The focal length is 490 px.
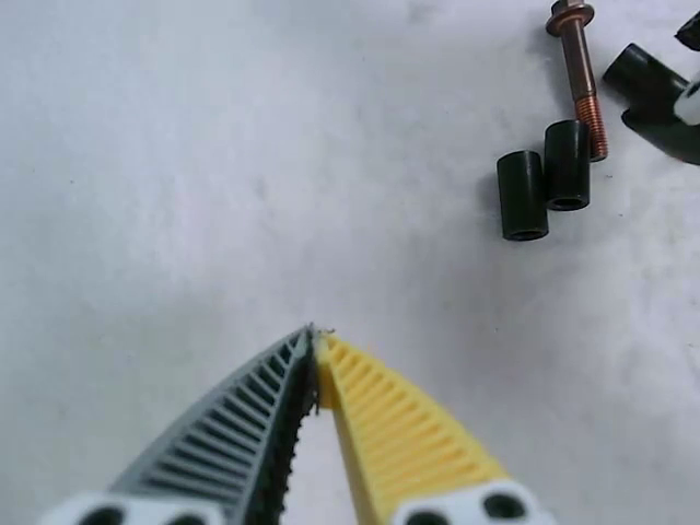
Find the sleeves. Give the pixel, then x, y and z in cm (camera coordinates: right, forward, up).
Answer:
(546, 181), at (8.0, 20.4, 3.4)

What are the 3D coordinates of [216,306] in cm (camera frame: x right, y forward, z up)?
(-5.7, 20.9, -1.9)

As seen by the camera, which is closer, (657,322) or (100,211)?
(657,322)

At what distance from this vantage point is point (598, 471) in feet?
0.61

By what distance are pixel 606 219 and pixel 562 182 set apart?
2.8cm

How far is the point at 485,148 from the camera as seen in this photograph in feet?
0.72

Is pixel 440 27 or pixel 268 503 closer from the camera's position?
pixel 268 503

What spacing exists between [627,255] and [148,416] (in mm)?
206

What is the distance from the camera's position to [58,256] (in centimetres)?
21.8

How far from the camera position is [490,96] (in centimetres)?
22.4

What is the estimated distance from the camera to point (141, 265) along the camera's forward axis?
215 millimetres

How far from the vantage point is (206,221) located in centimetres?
21.8

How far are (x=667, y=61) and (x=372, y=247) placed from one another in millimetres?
159

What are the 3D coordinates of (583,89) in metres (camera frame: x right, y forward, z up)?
(0.100, 0.214, 0.075)

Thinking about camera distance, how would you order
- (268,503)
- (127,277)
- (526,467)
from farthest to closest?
(127,277), (526,467), (268,503)

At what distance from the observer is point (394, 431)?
0.314ft

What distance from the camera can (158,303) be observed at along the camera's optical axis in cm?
21.1

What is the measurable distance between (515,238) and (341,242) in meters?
0.07
